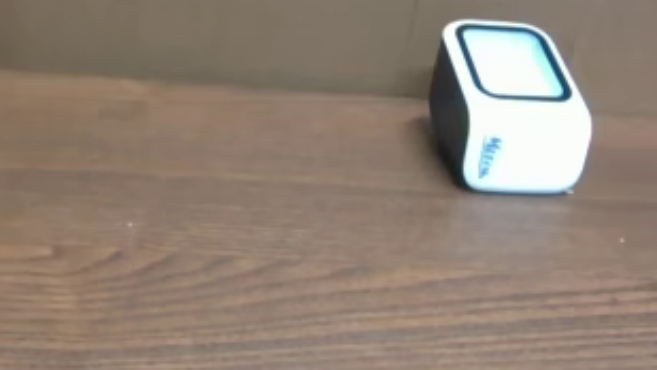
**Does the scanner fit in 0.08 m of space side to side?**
No.

